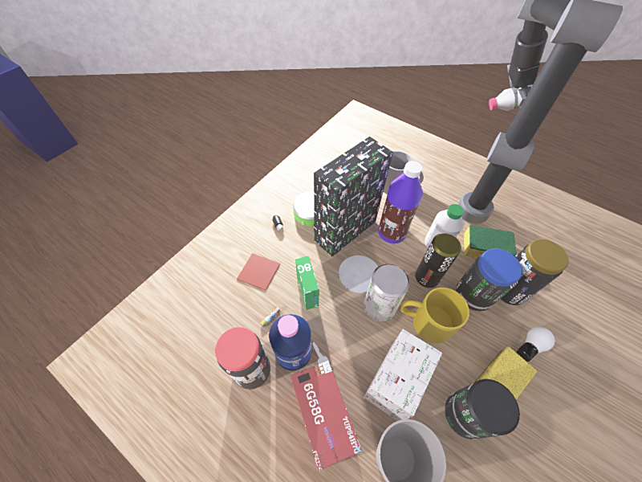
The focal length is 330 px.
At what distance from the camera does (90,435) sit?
1.303 metres

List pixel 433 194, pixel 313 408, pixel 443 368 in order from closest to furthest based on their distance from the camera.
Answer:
pixel 313 408 → pixel 443 368 → pixel 433 194

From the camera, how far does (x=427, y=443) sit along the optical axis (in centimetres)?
48.4

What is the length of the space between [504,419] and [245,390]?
41.1 centimetres

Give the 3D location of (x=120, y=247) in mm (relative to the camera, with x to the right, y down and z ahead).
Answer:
(-1077, 32, 1787)

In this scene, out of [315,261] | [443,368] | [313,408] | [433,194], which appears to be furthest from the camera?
[433,194]

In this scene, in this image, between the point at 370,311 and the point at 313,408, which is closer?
the point at 313,408

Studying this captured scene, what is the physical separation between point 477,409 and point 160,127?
2.528 m

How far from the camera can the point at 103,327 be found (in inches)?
25.50

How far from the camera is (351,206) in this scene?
644 millimetres

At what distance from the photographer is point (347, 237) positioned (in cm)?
73.2

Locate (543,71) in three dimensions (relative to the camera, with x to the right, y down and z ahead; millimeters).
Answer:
(366, -278, 546)

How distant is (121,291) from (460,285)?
63.24 inches

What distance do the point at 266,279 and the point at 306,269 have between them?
120 millimetres

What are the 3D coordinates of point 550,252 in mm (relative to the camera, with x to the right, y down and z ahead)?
(402, 20, 583)

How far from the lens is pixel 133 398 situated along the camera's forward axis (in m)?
0.579

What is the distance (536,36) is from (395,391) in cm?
81.0

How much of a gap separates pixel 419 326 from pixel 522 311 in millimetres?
228

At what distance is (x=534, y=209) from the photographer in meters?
0.827

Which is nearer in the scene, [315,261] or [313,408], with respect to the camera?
[313,408]

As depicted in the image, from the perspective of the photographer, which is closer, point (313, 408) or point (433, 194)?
point (313, 408)

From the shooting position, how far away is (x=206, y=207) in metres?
1.944

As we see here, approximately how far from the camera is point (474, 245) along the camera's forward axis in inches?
28.36
